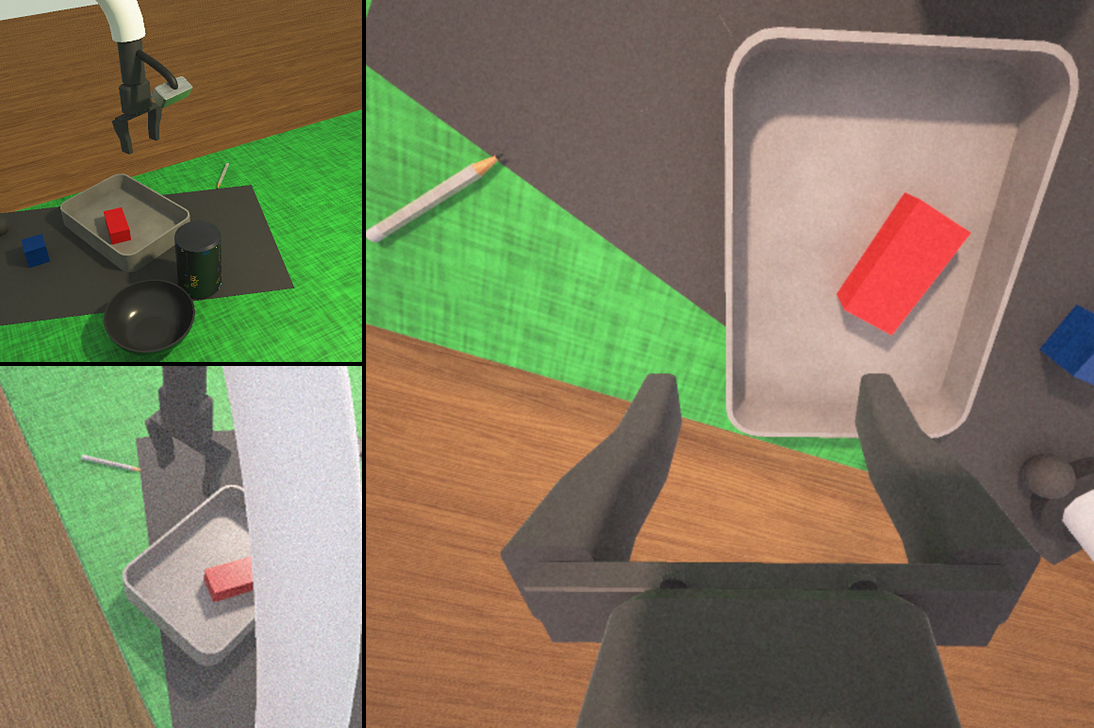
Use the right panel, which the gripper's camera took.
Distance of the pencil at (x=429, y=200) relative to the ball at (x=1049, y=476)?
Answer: Approx. 0.467 m.
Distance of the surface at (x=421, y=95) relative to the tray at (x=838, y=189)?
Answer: Approx. 0.231 m.
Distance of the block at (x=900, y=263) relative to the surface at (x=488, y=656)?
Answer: Approx. 2.298 m.
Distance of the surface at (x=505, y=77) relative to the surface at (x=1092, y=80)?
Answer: Approx. 0.314 m.
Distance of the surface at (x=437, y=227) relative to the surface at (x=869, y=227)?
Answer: Approx. 0.265 m.
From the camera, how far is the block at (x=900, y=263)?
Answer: Approx. 0.242 m.
